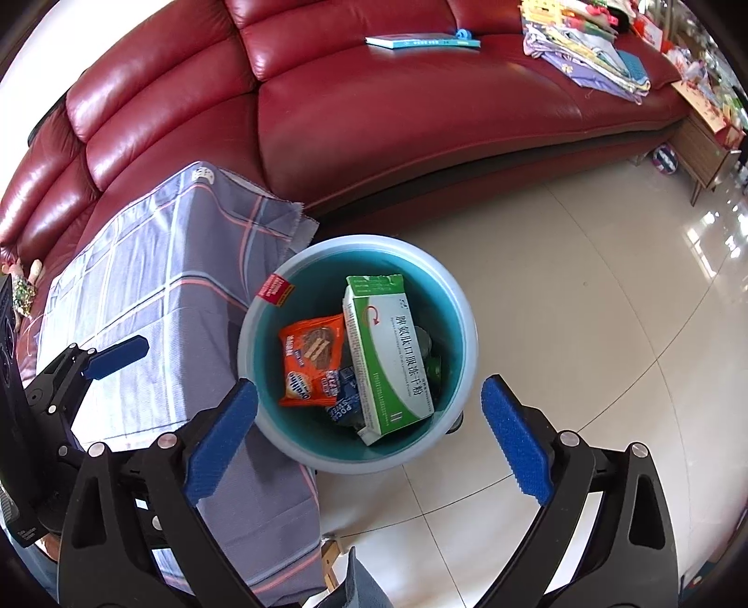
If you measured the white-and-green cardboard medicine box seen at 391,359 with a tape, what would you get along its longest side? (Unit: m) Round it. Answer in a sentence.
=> The real-world length of the white-and-green cardboard medicine box seen at 391,359 comes to approximately 0.16 m.
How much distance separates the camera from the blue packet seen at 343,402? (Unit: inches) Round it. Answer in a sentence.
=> The estimated depth of the blue packet seen at 343,402 from the camera is 12 in.
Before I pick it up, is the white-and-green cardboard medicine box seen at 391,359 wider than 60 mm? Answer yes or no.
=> Yes.
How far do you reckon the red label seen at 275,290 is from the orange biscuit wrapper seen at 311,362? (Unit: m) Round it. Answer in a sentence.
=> In the real scene, the red label seen at 275,290 and the orange biscuit wrapper seen at 311,362 are separated by 0.09 m, point to point.
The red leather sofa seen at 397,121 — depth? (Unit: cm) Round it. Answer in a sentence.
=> In camera coordinates, the red leather sofa seen at 397,121 has a depth of 43 cm.
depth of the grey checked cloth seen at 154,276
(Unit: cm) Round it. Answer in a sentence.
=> In this image, the depth of the grey checked cloth seen at 154,276 is roughly 27 cm.
